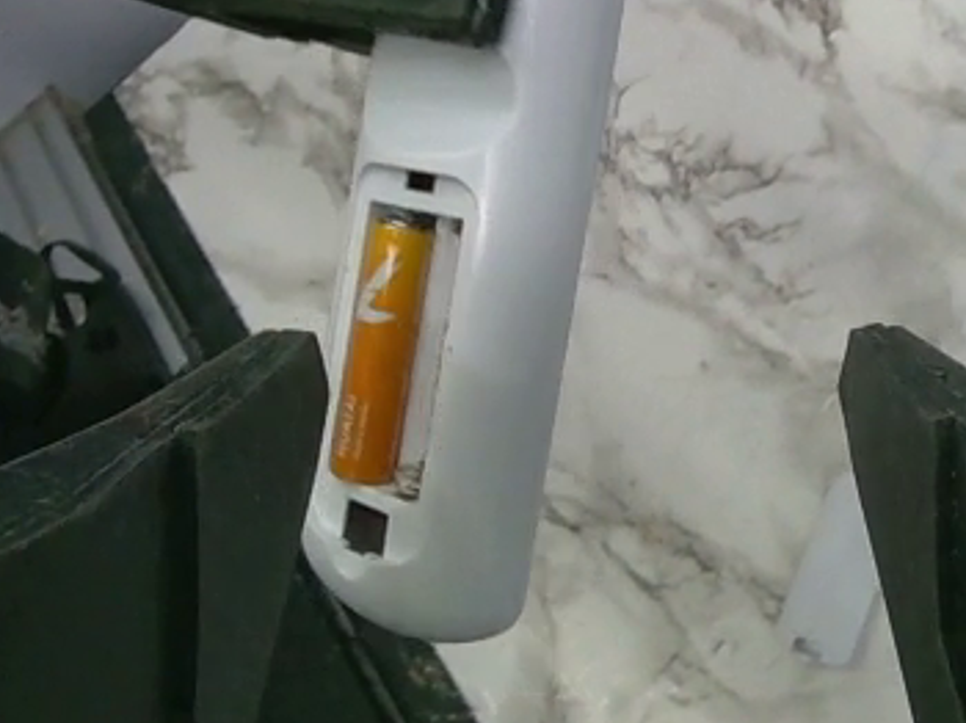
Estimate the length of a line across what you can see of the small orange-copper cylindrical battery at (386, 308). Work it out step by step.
Actual size ≈ 4.3 cm
Endpoints: (359, 484), (402, 211)
Apparent size = √((402 - 359)² + (484 - 211)²) = 276 px
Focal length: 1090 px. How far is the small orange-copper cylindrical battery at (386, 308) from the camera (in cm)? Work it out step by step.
Distance = focal length × actual size / apparent size = 1090 × 4.3 / 276 = 17.0 cm
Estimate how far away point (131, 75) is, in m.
0.680
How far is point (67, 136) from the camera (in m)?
0.674
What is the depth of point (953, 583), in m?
0.102
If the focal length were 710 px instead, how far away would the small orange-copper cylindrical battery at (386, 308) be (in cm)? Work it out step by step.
Distance = focal length × actual size / apparent size = 710 × 4.3 / 276 = 11.1 cm
